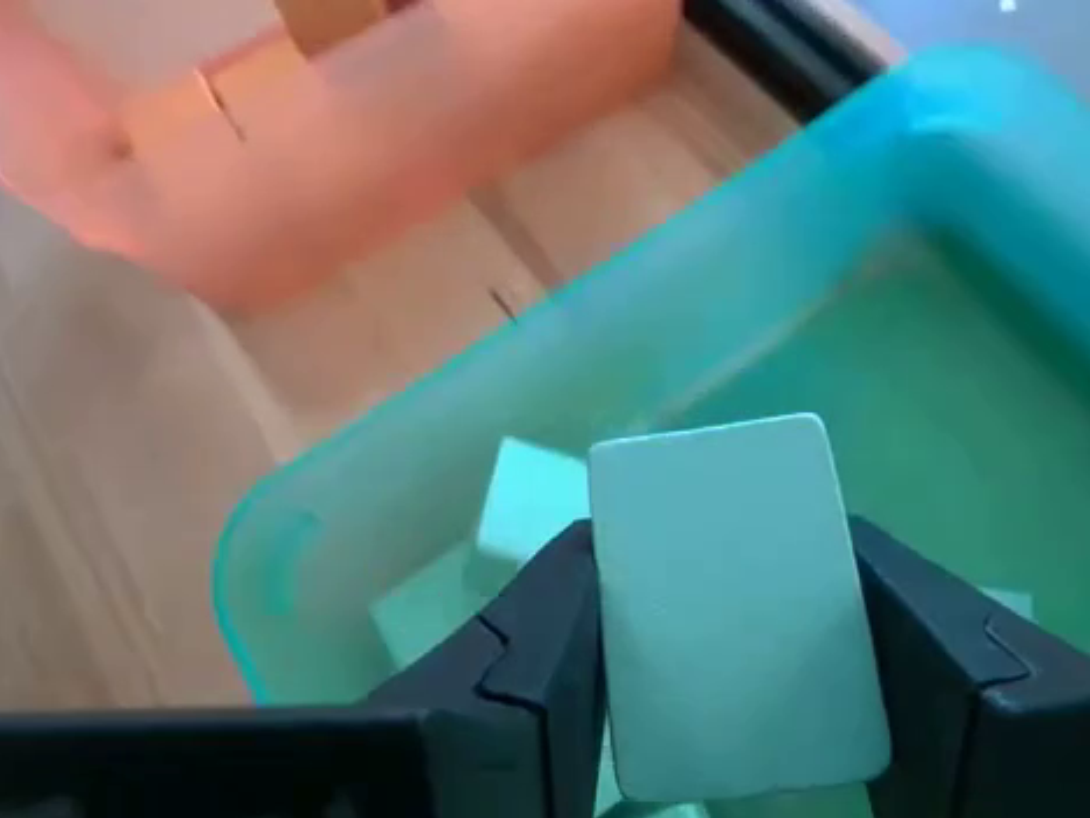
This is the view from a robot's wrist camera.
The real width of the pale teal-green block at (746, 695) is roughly 1.1in.
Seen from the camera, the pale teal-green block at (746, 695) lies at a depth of 3.2in.
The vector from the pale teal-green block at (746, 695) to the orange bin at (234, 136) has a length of 6.5in.
